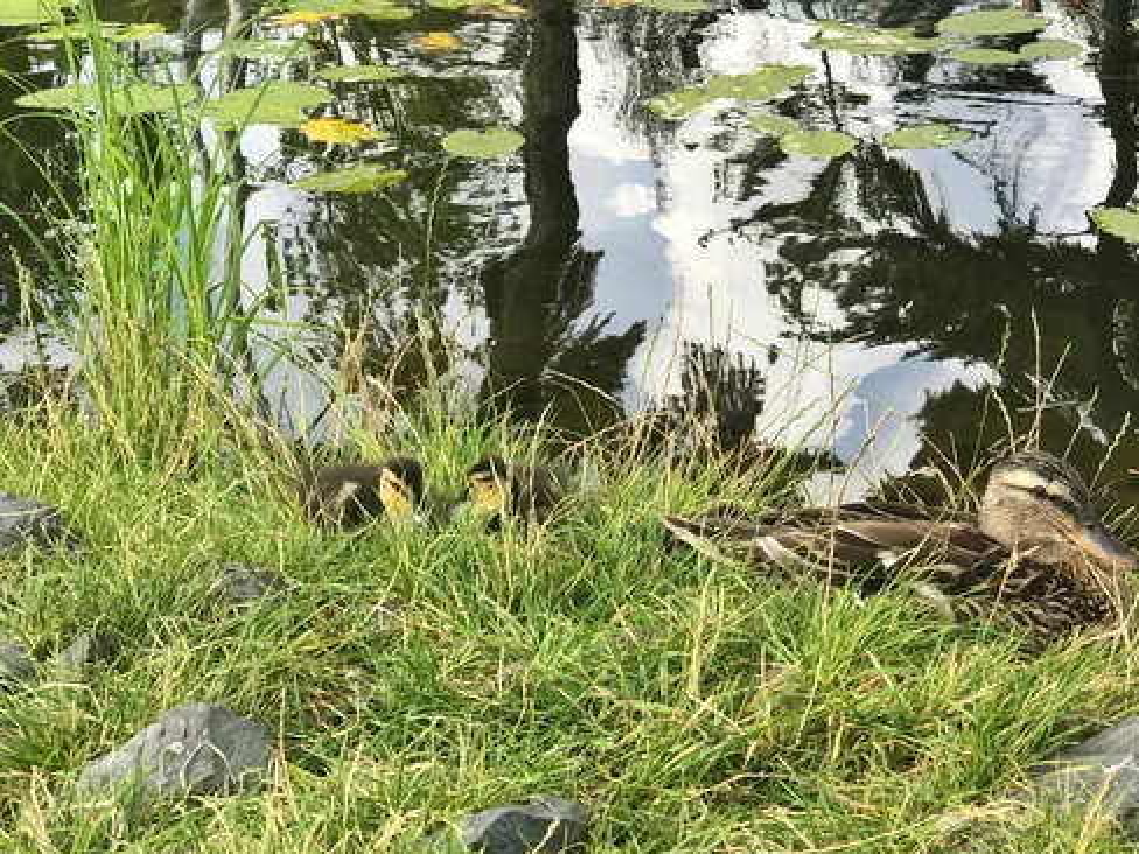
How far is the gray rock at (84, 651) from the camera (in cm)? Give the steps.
Endpoints: (58, 660), (116, 639)
Actual size ≈ 10.2 cm
Size in pixels = sqrt((116 - 58)^2 + (660 - 639)^2) = 62 px
Focal length ≈ 1560 px
Distance = focal length * actual size / size in pixels = 1560 * 10.2 / 62 = 256.6 cm
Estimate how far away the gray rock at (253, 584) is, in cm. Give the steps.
Endpoints: (210, 587), (287, 587)
Actual size ≈ 13.9 cm
Size in pixels = 287 - 210 = 77 px
Distance = focal length * actual size / size in pixels = 1560 * 13.9 / 77 = 281.6 cm
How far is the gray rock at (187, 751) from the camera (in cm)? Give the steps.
Endpoints: (81, 773), (272, 746)
Actual size ≈ 28.5 cm
Size in pixels = sqrt((272 - 81)^2 + (773 - 746)^2) = 193 px
Distance = focal length * actual size / size in pixels = 1560 * 28.5 / 193 = 230.4 cm
